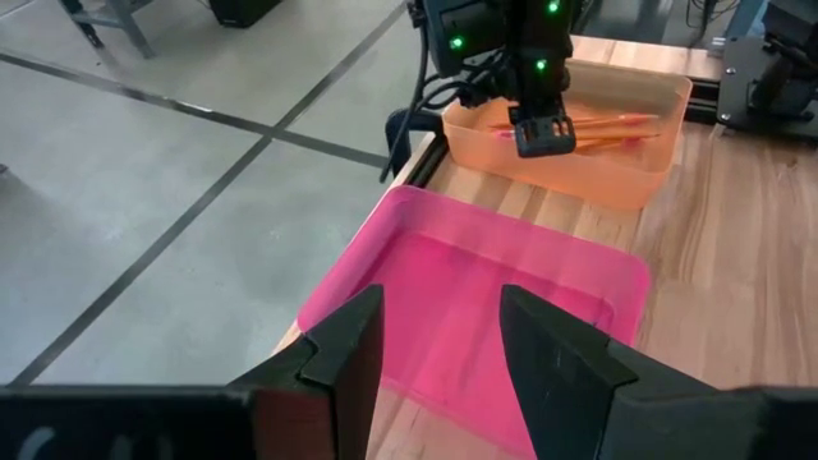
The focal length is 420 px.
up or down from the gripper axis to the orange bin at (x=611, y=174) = down
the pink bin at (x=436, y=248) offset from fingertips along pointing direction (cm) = 33.7
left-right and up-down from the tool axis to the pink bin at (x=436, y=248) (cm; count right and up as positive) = [1.6, -12.0]
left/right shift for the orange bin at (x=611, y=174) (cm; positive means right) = 20.7
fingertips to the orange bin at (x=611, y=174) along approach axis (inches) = 13.8
